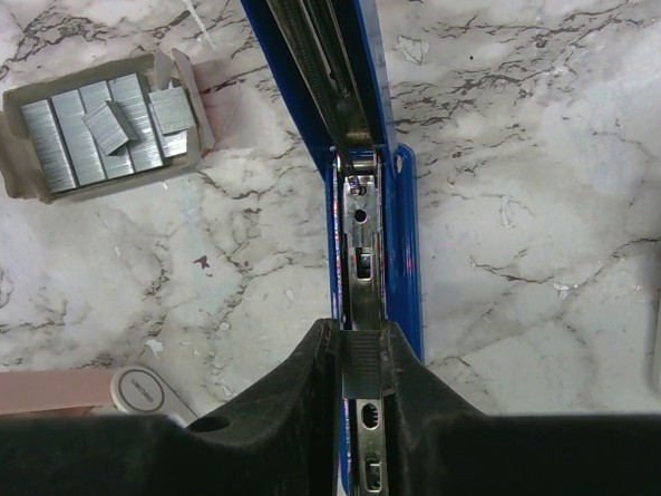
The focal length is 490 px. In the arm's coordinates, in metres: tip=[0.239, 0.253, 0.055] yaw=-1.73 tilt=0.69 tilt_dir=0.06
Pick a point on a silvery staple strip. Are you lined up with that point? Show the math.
Silvery staple strip: pixel (39, 114)
Spot straight below the gripper: (363, 329)
Offset right in the picture ≈ -0.133 m
Offset up in the picture ≈ 0.072 m
Picture right, in the arm's axes = (cos(yaw), sin(yaw)) = (cos(-1.73), sin(-1.73)) = (-0.159, -0.987)
Picture up, in the arm's axes = (-sin(yaw), cos(yaw)) = (0.987, -0.159)
Move = offset right × picture right + offset up × picture up = -0.133 × (-0.159, -0.987) + 0.072 × (0.987, -0.159) = (0.092, 0.120) m
Target = tip + move = (0.239, 0.253) + (0.092, 0.120) = (0.331, 0.373) m
Length of the move = √(0.092² + 0.120²) = 0.151 m
Lined up (within 0.02 m)? 0.151 ≥ 0.02, so no
